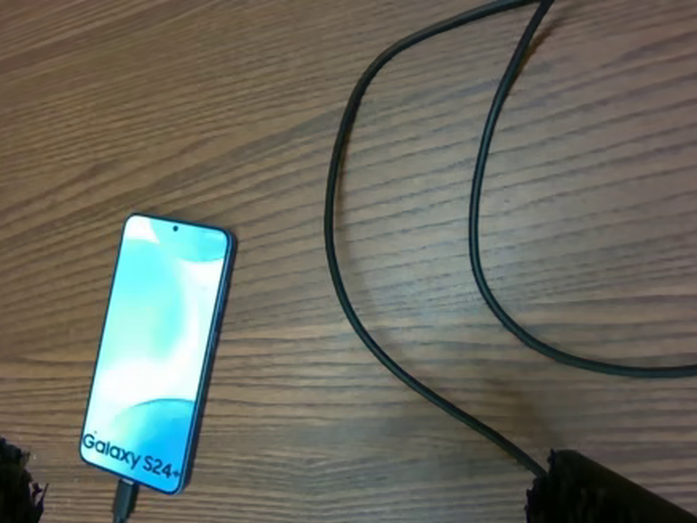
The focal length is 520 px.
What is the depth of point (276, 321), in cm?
29.3
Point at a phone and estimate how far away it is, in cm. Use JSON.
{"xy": [174, 263], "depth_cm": 30.5}
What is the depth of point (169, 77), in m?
0.325
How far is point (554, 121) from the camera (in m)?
0.256
